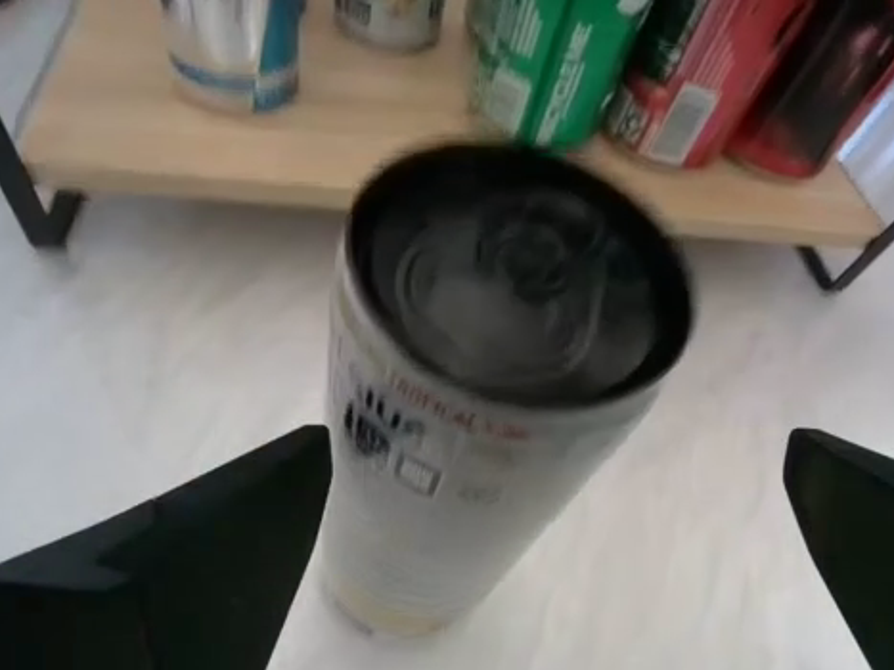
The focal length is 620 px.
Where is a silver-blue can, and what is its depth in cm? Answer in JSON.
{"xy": [234, 37], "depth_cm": 23.4}
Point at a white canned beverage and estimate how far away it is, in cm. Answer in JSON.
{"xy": [510, 326], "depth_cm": 8.9}
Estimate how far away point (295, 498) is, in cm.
9.4
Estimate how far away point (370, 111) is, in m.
0.280
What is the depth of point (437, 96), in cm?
29.8
